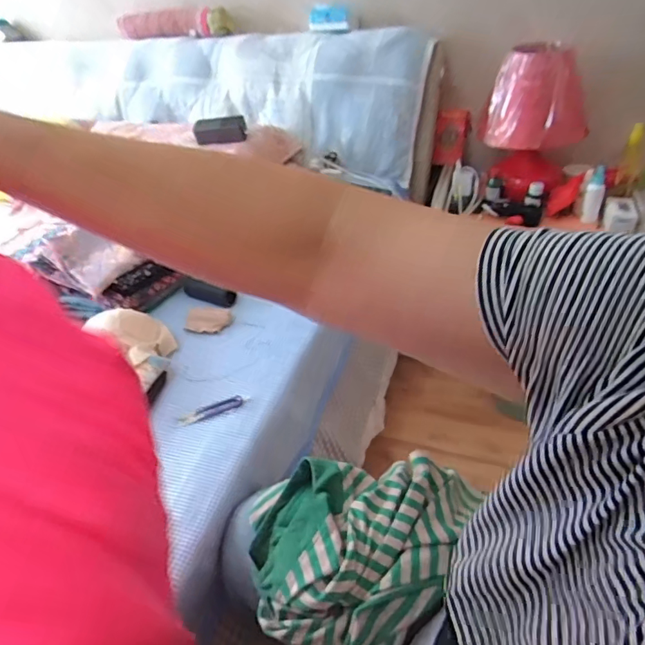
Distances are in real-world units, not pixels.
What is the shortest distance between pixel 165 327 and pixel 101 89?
1090mm

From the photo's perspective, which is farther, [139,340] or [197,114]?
[197,114]

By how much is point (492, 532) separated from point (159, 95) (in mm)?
1555

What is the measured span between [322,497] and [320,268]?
0.344 metres

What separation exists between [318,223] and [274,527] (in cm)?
39.9

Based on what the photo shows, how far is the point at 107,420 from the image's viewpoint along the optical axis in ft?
1.105

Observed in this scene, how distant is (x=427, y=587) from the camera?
48.5cm

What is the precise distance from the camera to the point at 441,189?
4.524ft

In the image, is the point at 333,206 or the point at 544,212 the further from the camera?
the point at 544,212

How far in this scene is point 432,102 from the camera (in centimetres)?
131.6

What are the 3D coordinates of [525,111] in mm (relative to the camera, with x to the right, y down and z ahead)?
(476, -495, 1157)

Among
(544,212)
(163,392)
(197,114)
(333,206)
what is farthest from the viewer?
(197,114)

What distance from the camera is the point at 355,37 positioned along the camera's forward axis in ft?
4.220

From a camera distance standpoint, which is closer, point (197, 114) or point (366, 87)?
point (366, 87)

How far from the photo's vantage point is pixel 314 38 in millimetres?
1331

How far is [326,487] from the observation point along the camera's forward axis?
0.568 metres

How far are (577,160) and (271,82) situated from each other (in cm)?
89.9

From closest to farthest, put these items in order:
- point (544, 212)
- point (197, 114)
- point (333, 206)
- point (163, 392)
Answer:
point (333, 206)
point (163, 392)
point (544, 212)
point (197, 114)

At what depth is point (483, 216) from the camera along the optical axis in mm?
1292

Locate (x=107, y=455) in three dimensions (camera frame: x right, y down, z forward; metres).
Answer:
(-0.146, 0.090, 0.335)

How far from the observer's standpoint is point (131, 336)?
2.575ft

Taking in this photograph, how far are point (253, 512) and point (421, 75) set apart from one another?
1.140 meters

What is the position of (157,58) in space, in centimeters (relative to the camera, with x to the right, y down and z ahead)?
(-48.3, -77.2, 144.4)
